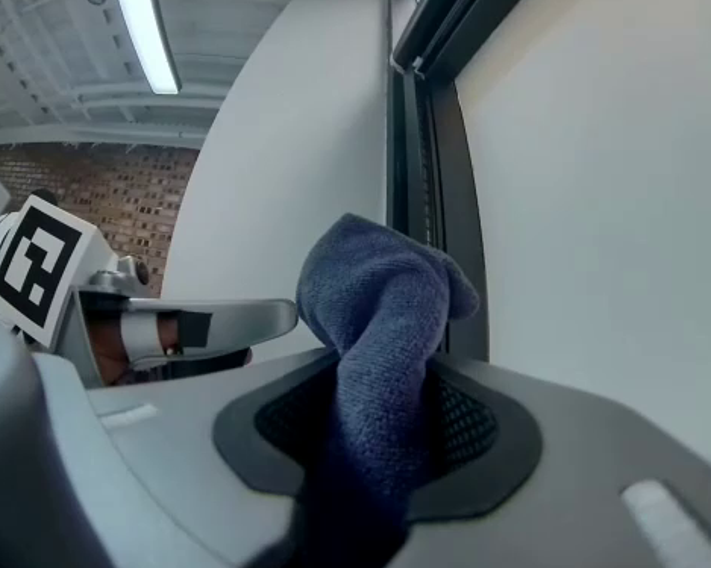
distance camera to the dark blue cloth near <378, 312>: 0.096m.
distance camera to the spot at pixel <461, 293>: 0.104m.
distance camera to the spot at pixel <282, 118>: 0.293m.
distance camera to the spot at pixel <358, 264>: 0.105m.
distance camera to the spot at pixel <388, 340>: 0.086m.
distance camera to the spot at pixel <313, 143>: 0.303m.
